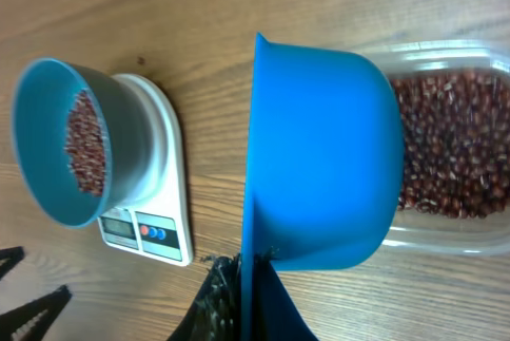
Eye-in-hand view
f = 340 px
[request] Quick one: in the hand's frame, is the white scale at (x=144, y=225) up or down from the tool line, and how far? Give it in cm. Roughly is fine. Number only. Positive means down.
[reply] 18
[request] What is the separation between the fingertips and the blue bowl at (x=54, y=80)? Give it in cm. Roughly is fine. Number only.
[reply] 36
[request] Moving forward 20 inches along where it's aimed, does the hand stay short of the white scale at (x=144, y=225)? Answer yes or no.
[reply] No.
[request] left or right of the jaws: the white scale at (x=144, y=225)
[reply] left
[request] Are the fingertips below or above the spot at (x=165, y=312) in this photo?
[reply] Above.
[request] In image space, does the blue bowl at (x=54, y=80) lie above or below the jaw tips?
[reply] Above.
